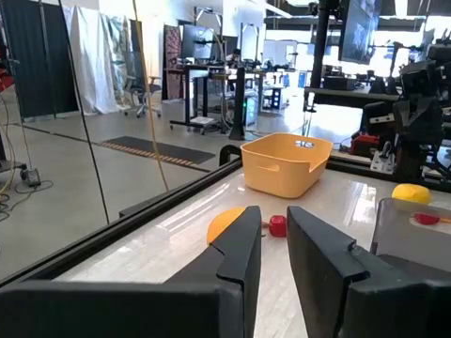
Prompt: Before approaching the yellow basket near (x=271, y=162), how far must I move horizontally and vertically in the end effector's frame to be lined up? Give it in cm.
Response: Right: 3.1 centimeters; down: 11.8 centimeters

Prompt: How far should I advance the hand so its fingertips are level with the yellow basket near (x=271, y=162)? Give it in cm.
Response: Approximately 43.2 centimeters

